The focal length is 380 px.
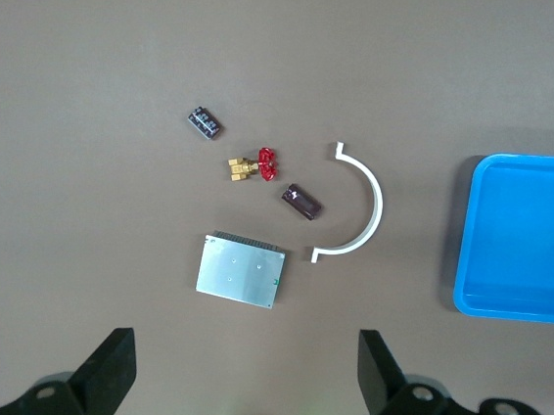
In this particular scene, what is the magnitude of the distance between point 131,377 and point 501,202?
0.623 m

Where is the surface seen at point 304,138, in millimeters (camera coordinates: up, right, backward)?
(110, 44, -607)

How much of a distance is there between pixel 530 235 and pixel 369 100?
340 millimetres

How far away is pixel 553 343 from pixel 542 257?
0.515 feet

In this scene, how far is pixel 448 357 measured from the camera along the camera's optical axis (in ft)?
2.177

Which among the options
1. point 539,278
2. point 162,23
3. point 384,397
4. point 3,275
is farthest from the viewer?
point 3,275

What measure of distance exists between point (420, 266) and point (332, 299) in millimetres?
157

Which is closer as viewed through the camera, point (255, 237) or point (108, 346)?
point (108, 346)

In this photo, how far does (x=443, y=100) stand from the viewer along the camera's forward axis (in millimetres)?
585

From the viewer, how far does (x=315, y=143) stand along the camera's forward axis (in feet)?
1.993

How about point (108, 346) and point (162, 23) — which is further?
point (162, 23)

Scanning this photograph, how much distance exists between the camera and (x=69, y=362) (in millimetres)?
701

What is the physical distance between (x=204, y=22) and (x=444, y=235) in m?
0.512

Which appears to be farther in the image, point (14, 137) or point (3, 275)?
point (3, 275)

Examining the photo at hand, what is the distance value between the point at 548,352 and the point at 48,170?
0.910m

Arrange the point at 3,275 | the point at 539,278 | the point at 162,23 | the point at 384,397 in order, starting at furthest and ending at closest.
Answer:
1. the point at 3,275
2. the point at 539,278
3. the point at 162,23
4. the point at 384,397

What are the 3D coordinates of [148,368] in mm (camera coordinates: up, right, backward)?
(-298, -238, -695)

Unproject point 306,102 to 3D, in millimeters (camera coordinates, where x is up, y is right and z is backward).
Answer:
(165, 47, -596)

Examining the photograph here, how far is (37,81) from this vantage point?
60.8 cm

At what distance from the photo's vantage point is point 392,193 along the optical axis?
0.616 meters

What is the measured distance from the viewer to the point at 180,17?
58.1 centimetres

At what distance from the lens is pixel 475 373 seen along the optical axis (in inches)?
26.25

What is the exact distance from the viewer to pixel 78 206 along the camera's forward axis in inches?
25.37
